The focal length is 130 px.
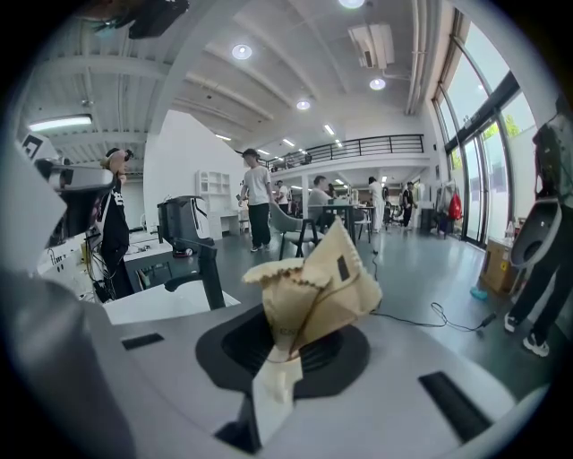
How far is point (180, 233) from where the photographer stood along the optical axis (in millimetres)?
2008

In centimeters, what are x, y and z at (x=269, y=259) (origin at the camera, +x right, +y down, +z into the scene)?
(-30.8, 43.3, 202.4)

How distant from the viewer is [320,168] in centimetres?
570.3

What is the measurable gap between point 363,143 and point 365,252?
203.77 inches

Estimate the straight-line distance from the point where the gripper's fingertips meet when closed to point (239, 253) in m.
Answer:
2.446

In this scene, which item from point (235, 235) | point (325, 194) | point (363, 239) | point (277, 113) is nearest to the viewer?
point (325, 194)

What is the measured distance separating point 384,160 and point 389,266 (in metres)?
4.877

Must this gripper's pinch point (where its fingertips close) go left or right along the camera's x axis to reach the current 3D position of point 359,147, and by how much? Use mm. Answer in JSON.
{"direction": "right", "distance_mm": 2950}

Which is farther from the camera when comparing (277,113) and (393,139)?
(277,113)

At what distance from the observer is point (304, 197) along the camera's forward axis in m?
6.432

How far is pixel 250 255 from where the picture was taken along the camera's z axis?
2.199 m

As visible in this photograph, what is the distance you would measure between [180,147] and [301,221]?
396.7 cm

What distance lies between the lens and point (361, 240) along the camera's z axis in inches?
105.71

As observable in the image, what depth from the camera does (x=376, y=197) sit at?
332.9cm

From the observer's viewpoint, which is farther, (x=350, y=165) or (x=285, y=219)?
(x=350, y=165)

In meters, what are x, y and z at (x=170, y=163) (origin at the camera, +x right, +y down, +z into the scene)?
(-2.973, -1.700, 2.512)

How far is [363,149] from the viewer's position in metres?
4.785

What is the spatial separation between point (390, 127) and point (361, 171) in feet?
7.690

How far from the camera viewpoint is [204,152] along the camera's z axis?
127.55 inches

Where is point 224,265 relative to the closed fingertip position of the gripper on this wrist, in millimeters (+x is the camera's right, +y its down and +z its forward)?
(-943, 452, 1721)

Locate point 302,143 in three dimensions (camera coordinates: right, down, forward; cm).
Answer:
(78.9, -529.7, 729.3)

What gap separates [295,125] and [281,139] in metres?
1.189

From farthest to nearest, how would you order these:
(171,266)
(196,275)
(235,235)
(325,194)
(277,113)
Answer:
(277,113) > (235,235) > (325,194) > (171,266) > (196,275)

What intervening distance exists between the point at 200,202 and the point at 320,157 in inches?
222.30

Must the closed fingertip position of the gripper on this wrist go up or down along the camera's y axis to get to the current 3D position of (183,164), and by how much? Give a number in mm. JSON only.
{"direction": "up", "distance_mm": 1821}

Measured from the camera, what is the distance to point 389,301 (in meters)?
0.885

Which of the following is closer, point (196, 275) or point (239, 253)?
point (196, 275)
